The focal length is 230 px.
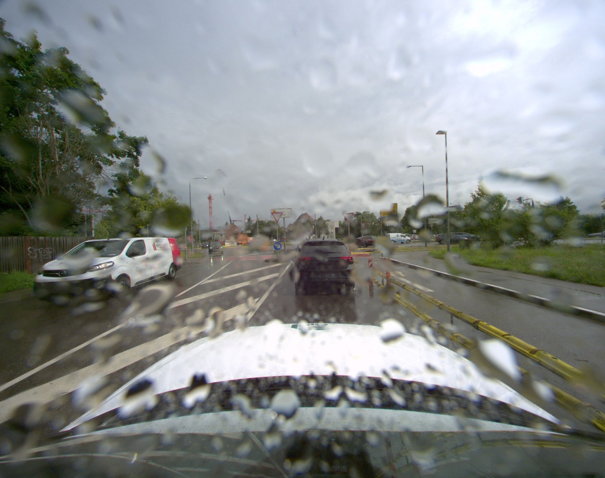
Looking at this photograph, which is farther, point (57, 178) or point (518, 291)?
point (57, 178)

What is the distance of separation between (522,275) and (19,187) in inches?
917

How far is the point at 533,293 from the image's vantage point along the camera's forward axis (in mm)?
5476

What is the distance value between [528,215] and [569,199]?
75.0m

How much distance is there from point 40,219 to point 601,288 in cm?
2159

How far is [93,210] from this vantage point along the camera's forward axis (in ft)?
46.5

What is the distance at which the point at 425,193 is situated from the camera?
2647cm

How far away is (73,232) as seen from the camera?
11904 millimetres

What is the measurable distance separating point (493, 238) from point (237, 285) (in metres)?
19.8

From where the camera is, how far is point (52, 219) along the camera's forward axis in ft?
37.9

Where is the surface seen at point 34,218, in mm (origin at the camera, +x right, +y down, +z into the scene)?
(-14108, -988, 11714)

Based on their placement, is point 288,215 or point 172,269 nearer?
point 172,269

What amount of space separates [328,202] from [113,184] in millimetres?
18150

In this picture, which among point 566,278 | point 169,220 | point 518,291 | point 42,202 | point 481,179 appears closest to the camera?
point 518,291

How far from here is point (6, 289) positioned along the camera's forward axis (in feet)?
26.5

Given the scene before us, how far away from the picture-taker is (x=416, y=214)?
1900 centimetres

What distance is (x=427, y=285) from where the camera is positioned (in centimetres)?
719

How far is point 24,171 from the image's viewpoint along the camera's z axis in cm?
1074

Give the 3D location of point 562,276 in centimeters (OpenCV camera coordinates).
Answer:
(756, 112, 670)

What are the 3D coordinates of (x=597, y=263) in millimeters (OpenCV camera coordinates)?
(9874, 858, 7690)

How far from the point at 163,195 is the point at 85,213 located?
2932cm

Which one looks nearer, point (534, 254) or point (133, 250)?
point (133, 250)

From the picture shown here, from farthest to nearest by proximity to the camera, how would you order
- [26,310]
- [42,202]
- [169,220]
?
[169,220] → [42,202] → [26,310]
